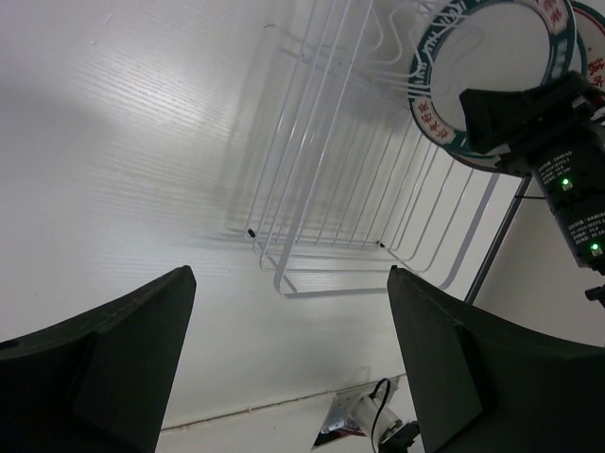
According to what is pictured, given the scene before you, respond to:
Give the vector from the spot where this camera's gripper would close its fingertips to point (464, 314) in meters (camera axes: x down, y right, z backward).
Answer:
(0.003, 0.046, 0.059)

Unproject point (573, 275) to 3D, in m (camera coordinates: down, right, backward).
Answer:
(0.118, 0.654, -0.898)

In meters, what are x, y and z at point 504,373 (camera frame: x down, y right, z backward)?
(0.025, 0.034, -0.063)

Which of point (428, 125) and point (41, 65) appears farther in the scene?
point (428, 125)

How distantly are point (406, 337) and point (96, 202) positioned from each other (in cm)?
28.6

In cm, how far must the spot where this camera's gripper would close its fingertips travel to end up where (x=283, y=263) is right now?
31.9

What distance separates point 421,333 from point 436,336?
0.012m

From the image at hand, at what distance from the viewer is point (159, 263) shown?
0.364m

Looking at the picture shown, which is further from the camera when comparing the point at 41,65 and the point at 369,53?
the point at 369,53

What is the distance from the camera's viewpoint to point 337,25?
38.1 cm

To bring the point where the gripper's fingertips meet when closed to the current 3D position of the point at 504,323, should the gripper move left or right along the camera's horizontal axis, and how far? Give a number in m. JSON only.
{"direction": "right", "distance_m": 0.052}

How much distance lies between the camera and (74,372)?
0.229 feet

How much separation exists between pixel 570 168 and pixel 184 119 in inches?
13.00

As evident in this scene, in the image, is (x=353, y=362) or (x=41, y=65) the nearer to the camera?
(x=41, y=65)

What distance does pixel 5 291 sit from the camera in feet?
0.962

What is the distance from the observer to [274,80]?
0.363 meters

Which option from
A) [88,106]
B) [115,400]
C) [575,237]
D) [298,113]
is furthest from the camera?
[298,113]

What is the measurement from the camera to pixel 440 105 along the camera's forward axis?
1.425 ft

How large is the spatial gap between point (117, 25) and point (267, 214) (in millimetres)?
222

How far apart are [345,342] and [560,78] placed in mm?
469

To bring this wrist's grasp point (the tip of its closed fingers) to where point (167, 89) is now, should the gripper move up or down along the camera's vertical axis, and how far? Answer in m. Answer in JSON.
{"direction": "up", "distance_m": 0.134}

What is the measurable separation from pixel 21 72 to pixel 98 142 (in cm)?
6.4

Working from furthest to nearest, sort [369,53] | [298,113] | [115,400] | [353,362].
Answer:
[353,362]
[369,53]
[298,113]
[115,400]

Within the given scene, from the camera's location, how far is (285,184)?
0.418 metres

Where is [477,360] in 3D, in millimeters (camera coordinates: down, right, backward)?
(26, 34, -72)

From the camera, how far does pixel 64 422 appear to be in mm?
68

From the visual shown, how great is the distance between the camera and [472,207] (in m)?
0.702
